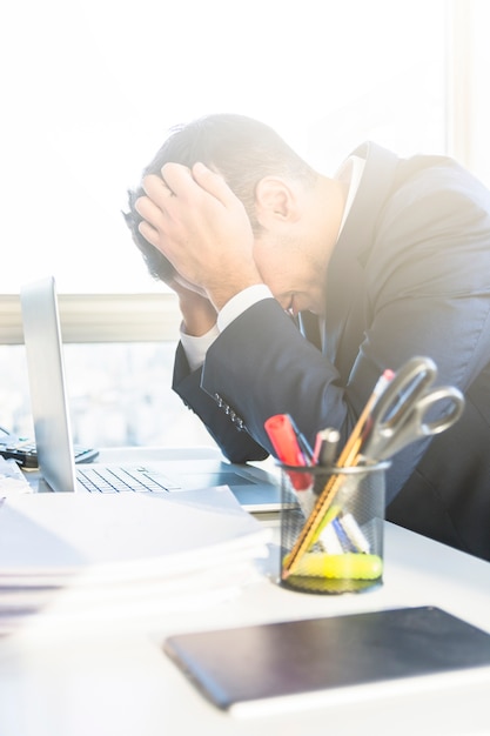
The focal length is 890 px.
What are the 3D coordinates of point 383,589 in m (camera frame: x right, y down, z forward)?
(0.11, 0.17, 0.70)

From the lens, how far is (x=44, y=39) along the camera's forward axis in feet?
6.62

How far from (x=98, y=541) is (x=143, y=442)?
4.94 feet

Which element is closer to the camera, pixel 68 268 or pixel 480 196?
pixel 480 196

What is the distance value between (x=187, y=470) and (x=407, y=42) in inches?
56.5

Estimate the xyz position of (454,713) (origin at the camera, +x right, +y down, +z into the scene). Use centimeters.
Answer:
(11, 18, 47)

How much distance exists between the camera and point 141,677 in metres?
0.53

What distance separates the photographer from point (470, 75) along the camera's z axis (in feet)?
7.63

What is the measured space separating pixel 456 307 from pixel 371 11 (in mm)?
1392

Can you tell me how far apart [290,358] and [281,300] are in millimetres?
355

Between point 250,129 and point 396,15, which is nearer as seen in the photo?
point 250,129

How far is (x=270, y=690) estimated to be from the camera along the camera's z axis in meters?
0.48

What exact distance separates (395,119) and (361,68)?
158mm

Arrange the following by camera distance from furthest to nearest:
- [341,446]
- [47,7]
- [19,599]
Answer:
1. [47,7]
2. [341,446]
3. [19,599]

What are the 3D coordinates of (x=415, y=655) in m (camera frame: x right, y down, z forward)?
(0.10, 0.17, 0.53)

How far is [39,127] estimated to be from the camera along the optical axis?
202 cm

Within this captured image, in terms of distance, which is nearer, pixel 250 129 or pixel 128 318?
pixel 250 129

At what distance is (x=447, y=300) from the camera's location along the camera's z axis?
3.68 ft

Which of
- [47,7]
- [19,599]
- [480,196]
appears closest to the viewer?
[19,599]

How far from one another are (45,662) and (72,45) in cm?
176

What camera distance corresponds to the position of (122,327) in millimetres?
2104

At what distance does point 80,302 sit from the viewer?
6.77 feet

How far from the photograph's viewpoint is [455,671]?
0.51 metres
